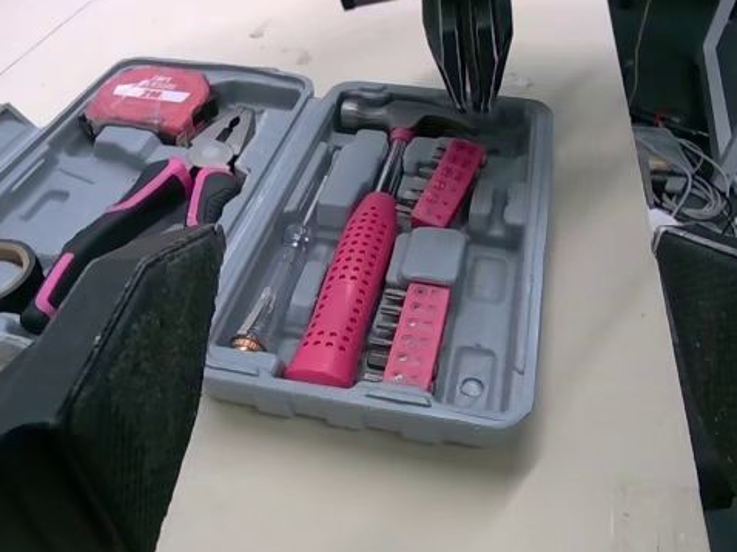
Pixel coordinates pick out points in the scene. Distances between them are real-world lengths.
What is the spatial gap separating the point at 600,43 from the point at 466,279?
0.245m

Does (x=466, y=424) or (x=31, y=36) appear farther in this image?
(x=31, y=36)

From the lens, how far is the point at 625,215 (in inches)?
11.64

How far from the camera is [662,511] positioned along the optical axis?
0.187 metres

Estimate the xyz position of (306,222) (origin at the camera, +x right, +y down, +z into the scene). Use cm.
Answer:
(-2.7, -2.4, 27.0)

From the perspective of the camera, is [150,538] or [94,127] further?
[94,127]

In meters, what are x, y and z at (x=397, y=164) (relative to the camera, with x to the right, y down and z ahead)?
(0.014, -0.054, 0.291)

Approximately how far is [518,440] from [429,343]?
0.046 m

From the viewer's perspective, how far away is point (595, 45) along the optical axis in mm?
398

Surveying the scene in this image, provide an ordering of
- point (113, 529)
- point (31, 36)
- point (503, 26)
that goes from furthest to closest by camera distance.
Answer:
point (31, 36), point (503, 26), point (113, 529)

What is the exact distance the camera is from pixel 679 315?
90 mm

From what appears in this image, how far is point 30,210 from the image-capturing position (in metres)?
0.293

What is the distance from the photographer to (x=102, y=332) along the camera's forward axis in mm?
65

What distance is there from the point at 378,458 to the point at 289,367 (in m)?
0.044

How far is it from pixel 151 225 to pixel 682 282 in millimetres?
239

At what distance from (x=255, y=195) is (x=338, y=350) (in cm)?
9.5

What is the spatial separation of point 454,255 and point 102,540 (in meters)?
0.193

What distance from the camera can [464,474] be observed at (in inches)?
7.91

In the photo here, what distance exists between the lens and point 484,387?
0.208 metres

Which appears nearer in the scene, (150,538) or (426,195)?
(150,538)

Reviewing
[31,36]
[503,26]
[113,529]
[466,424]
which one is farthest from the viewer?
[31,36]

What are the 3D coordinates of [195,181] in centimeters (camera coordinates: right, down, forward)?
(-7.9, -4.4, 28.6)

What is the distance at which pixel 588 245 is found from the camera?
0.927 feet
